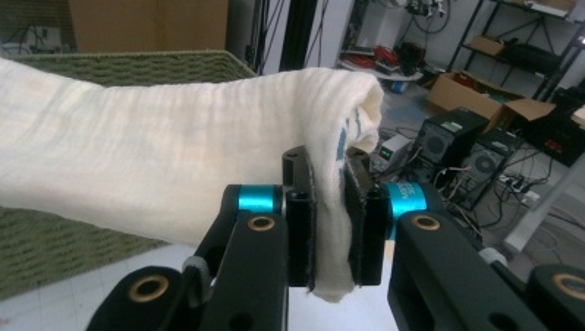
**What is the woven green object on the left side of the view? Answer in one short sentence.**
It is a woven basket.

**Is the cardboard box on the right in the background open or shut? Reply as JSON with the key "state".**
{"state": "open"}

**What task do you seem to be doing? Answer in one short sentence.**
I seem to be moving a cream-coloured cloth at a basket.

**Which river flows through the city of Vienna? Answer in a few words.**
The Danube

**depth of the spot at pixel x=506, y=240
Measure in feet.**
4.5

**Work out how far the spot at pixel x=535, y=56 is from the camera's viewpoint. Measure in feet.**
7.5

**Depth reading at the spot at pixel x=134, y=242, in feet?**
1.0

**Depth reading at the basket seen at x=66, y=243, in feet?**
0.9

